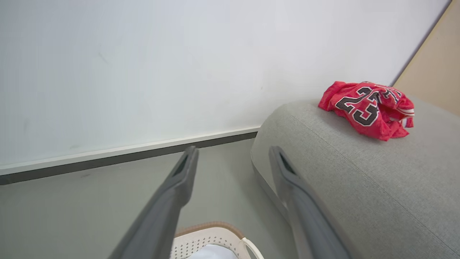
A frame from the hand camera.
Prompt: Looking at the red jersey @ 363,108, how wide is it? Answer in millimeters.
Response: 115

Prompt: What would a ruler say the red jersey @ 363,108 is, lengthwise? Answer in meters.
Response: 0.227

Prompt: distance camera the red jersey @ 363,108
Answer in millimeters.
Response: 370

